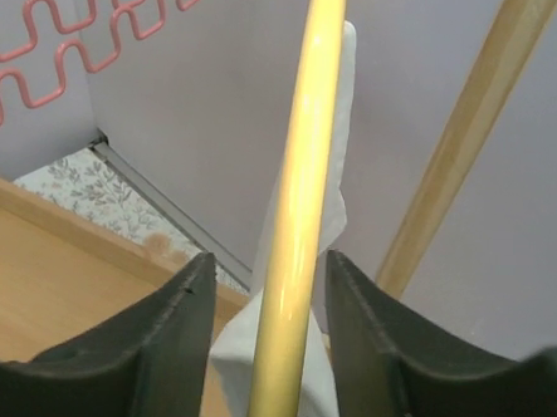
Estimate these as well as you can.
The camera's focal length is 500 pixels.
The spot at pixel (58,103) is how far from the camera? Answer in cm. I'd estimate 77.1 cm.
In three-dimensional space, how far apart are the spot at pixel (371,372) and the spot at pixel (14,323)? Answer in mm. Straight line: 605 mm.
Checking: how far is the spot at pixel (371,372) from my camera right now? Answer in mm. Roughly 79 mm from the viewpoint.
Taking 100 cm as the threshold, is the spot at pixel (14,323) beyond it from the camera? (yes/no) no
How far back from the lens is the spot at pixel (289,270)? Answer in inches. Somewhere near 4.9 in.
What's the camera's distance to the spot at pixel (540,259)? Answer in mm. 412 mm from the camera.
